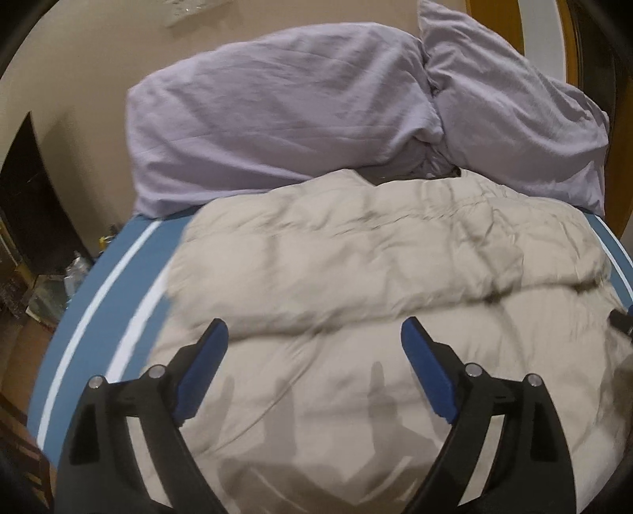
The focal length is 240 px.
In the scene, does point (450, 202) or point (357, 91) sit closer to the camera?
point (450, 202)

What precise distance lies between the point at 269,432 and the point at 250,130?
387 millimetres

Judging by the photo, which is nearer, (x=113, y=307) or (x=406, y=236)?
(x=406, y=236)

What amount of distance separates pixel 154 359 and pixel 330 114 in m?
0.389

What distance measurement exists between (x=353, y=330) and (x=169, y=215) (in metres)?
0.419

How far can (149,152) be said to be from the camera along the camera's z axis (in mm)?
364

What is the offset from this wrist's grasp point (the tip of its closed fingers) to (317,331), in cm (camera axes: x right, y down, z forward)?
(0.2, 1.9, 4.3)

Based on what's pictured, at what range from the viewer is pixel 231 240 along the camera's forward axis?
217 millimetres

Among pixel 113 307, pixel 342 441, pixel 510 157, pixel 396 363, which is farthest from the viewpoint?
pixel 510 157

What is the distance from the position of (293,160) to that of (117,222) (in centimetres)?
81.1

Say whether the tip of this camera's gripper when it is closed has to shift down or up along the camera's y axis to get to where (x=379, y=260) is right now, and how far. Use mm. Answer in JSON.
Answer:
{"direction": "up", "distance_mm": 33}

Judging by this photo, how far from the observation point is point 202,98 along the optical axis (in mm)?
312

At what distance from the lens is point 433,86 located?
323 mm

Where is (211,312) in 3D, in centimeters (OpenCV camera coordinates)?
(-7.9, 4.2, 17.1)

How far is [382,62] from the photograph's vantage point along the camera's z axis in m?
0.290

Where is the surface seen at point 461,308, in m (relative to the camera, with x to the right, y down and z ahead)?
(0.111, 0.038, 0.158)

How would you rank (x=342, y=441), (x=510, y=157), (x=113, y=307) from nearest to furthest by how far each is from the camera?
(x=342, y=441), (x=113, y=307), (x=510, y=157)

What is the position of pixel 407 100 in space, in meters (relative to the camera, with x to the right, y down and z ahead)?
(0.155, -0.265, 0.325)

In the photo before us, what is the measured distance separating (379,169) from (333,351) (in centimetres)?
32.5

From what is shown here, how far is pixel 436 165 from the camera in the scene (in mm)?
381

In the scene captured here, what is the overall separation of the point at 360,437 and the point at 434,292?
0.114 meters

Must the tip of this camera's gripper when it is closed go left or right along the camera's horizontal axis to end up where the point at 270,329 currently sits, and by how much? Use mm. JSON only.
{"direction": "left", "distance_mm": 32}

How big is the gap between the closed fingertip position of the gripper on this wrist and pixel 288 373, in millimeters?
51

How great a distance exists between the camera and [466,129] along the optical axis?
31.0 centimetres

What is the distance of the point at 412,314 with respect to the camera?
0.165 meters

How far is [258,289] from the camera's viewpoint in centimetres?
17.7

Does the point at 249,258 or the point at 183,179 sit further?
the point at 183,179
